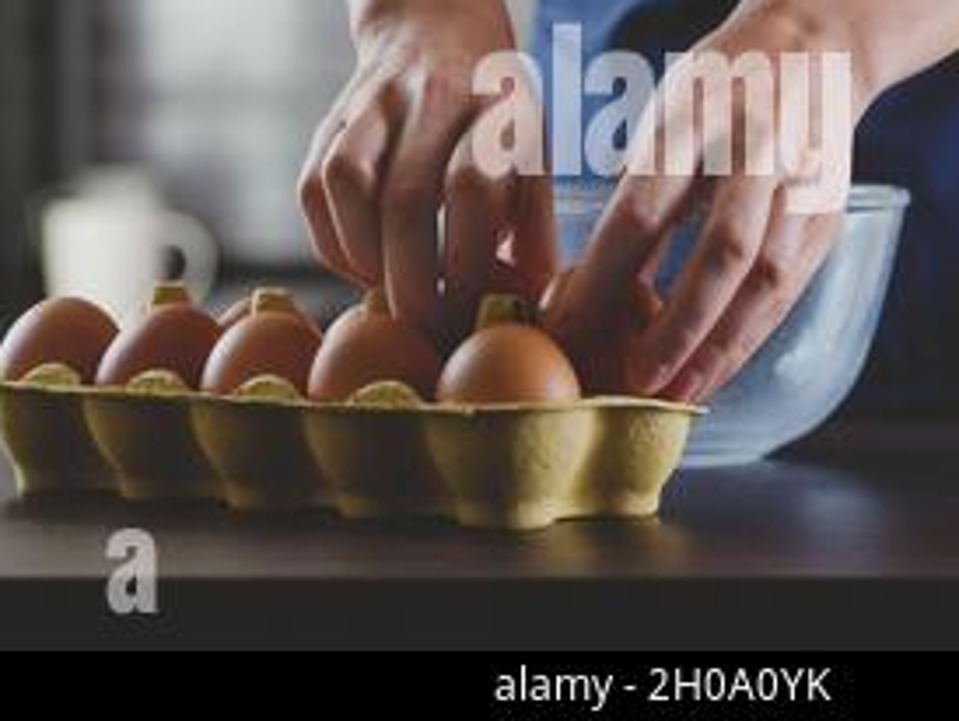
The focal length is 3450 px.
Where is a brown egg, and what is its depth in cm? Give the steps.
Pixel: (509, 362)
Edges: (449, 362), (572, 365)
Apparent size = sqrt((572 - 449)^2 + (365 - 362)^2) = 123 px
True size: about 4.3 cm
Distance from the camera = focal length * true size / apparent size = 3450 * 4.3 / 123 = 120.6 cm
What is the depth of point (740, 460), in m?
1.380
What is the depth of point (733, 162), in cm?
124.8
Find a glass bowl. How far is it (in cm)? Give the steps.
Pixel: (799, 337)
Edges: (565, 260), (869, 344)
Apparent size = sqrt((869 - 565)^2 + (344 - 260)^2) = 315 px
True size: about 12.5 cm
Distance from the camera = focal length * true size / apparent size = 3450 * 12.5 / 315 = 136.9 cm
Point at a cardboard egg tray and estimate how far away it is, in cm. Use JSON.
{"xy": [344, 449], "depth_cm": 121.5}
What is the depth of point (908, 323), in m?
1.664
